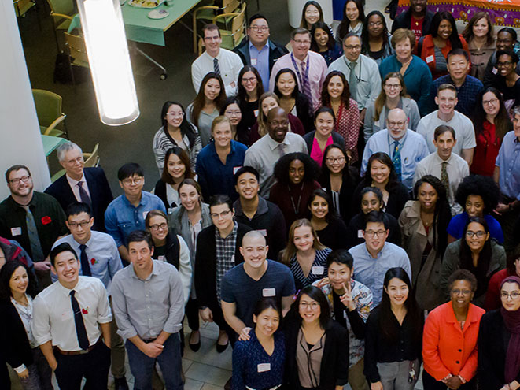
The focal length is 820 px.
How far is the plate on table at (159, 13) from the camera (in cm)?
1035.9
